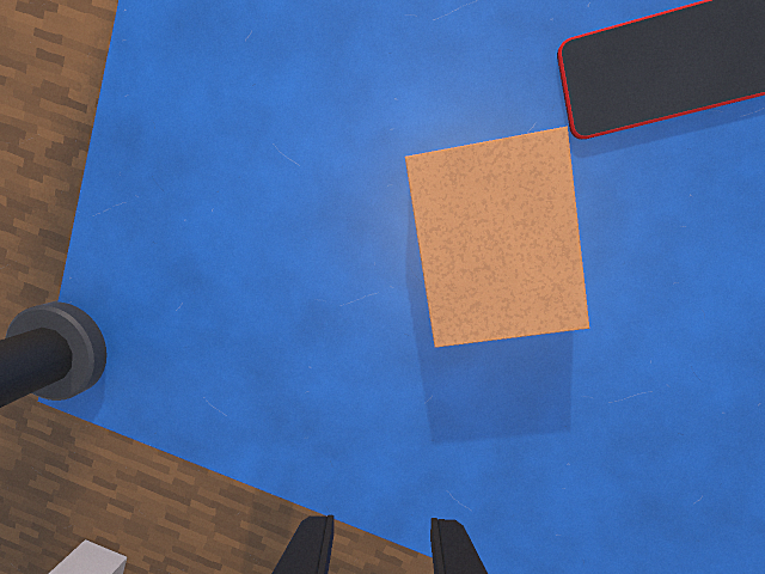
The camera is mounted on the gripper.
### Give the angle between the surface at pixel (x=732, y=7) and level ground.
Roughly 0 deg

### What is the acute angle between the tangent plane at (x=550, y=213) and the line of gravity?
Roughly 90 deg

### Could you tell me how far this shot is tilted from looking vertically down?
Roughly 12 deg

